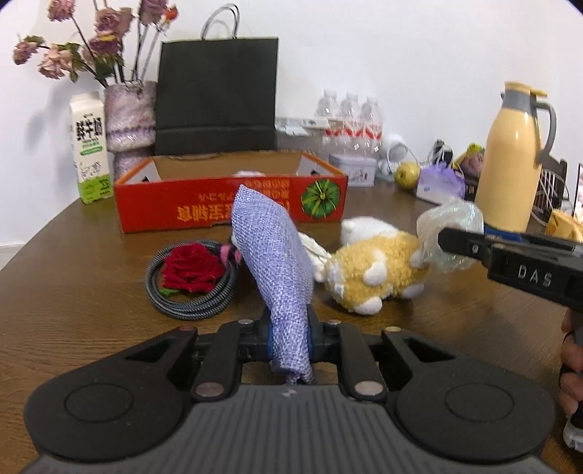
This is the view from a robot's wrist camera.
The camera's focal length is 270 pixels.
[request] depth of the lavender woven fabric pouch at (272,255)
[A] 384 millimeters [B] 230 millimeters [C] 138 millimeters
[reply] C
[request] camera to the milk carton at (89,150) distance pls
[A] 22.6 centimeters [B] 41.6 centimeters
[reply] B
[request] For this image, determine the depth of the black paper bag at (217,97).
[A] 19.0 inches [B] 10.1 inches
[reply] A
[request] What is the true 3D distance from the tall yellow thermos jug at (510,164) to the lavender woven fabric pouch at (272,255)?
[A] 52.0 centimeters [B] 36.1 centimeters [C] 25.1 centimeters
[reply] A
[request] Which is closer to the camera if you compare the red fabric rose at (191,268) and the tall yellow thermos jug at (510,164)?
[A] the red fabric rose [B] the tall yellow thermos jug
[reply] A
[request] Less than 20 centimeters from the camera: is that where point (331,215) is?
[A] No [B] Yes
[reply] A
